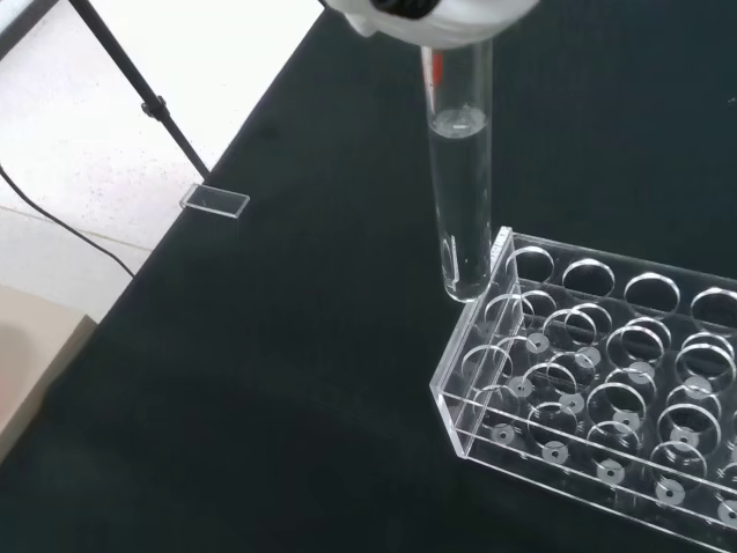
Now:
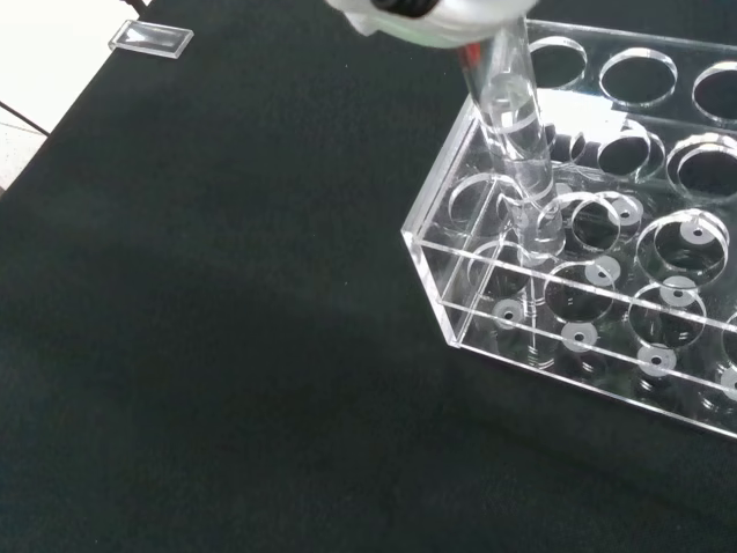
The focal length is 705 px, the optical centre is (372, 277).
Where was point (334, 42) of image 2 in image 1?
[362, 211]
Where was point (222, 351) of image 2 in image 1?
[281, 460]
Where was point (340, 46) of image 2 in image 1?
[367, 215]
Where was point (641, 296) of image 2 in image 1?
[599, 424]
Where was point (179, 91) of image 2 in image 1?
[239, 246]
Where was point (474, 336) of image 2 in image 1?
[477, 451]
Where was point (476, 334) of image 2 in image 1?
[477, 450]
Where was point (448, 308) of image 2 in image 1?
[459, 432]
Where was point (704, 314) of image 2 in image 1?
[644, 439]
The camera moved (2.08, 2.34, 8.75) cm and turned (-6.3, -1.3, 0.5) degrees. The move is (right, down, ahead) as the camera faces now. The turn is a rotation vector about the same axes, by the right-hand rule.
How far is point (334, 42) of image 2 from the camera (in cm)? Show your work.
In image 1: (362, 211)
Lens distortion: small
Without the rotation = (362, 211) rotated by (6.3, 1.3, -0.5) degrees = (377, 132)
Parallax in y = 132 − 42 = 90 px
Pixels from centre = 132 − 277 = -145 px
Depth = (focal length × move down − pixels from centre × move ahead) / parallax = (705 × 2.34 − (-145) × 8.75) / 90 = (1649.7 − (-1268.75)) / 90 = 2918.45 / 90 = 32.4 cm
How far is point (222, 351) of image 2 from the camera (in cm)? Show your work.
In image 1: (281, 460)
Lens distortion: small
Without the rotation = (281, 460) rotated by (6.3, 1.3, -0.5) degrees = (300, 380)
Parallax in x = 300 − 222 = 78 px
Pixels from centre = 300 − 372 = -72 px
Depth = (focal length × move right − pixels from centre × move ahead) / parallax = (705 × 2.08 − (-72) × 8.75) / 78 = (1466.4 − (-630)) / 78 = 2096.4 / 78 = 26.9 cm
